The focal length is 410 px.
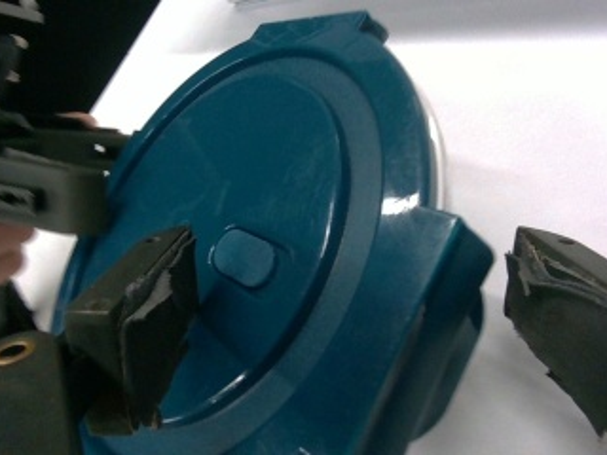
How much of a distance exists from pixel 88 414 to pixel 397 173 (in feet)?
0.234

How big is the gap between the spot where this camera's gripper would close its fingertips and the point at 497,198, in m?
0.062

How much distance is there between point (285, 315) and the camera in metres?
0.087

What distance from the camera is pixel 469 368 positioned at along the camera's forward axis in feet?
0.403

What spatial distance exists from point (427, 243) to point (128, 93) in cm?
38.8

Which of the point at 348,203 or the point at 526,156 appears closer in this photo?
the point at 348,203

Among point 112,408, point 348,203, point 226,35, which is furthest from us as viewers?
point 226,35

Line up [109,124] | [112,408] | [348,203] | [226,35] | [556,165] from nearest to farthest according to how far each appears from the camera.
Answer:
[112,408]
[348,203]
[556,165]
[226,35]
[109,124]

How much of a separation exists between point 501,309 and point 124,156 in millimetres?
152

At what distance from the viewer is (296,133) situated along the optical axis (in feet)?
0.352

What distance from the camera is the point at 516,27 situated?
0.514 ft

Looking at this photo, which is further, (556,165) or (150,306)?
(556,165)

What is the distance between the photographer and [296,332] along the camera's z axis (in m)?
0.086

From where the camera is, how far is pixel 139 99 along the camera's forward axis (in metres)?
0.367

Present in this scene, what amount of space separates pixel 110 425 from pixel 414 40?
0.620 feet

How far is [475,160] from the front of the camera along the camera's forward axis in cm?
14.7

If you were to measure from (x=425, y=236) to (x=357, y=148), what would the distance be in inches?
1.16

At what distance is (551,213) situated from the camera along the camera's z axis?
12.4 cm

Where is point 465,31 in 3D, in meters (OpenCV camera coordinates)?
(0.069, -0.083, 0.172)

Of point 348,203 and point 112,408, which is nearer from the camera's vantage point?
point 112,408

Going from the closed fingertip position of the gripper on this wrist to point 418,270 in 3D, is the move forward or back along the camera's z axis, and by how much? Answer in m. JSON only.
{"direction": "back", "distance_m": 0.039}

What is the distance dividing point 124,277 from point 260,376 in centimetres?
3.4

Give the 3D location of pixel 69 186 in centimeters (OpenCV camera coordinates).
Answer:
(-7.7, -1.3, 13.6)

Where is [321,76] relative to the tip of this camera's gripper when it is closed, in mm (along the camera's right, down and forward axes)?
(-7, -50, 0)

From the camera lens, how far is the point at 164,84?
0.349 meters

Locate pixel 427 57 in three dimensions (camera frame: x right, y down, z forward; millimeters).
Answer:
(55, -75, 180)

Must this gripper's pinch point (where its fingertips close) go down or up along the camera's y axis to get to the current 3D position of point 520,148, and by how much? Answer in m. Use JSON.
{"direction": "up", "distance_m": 0.035}
